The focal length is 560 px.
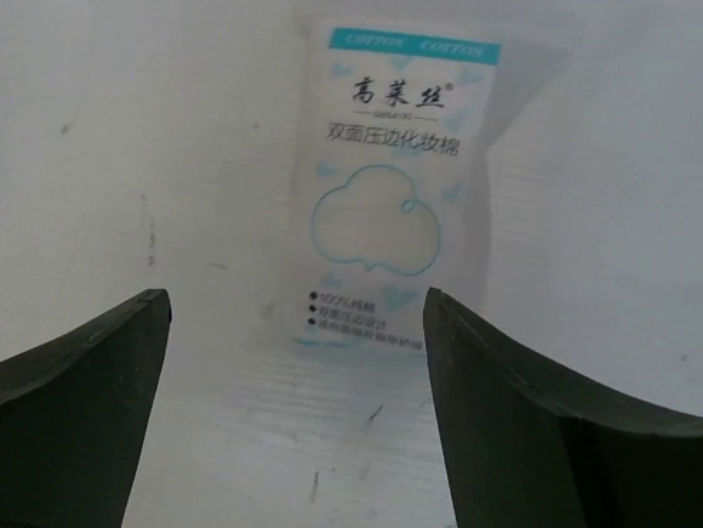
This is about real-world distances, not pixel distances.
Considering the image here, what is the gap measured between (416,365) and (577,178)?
0.342 feet

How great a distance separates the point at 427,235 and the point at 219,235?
0.101m

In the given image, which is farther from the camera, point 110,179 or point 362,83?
point 110,179

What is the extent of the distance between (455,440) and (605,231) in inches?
5.97

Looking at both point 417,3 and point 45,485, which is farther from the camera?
point 417,3

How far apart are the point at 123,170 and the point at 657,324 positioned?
242mm

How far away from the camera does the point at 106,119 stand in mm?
249

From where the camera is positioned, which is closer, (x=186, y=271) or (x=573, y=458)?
(x=573, y=458)

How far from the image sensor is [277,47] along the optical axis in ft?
0.786

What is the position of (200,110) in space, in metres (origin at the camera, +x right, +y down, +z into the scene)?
(-0.068, -0.069, 0.245)

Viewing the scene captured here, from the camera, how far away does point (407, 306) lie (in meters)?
0.202

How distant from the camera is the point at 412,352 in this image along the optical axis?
0.670 ft

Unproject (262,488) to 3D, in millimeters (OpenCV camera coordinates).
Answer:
(-42, 104, 261)

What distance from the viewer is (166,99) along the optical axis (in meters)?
0.246

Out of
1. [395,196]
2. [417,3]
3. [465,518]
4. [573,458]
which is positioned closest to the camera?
[573,458]

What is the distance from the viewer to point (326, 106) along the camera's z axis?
8.02 inches

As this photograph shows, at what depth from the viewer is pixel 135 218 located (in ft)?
0.830

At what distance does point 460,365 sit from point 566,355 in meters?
0.147

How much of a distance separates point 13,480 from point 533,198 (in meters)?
0.212

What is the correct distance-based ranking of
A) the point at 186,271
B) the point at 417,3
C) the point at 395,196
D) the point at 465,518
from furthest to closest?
1. the point at 186,271
2. the point at 417,3
3. the point at 395,196
4. the point at 465,518

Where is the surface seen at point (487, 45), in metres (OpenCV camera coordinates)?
(0.048, -0.077, 0.195)

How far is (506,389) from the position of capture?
8.8 cm

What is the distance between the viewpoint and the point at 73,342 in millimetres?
102
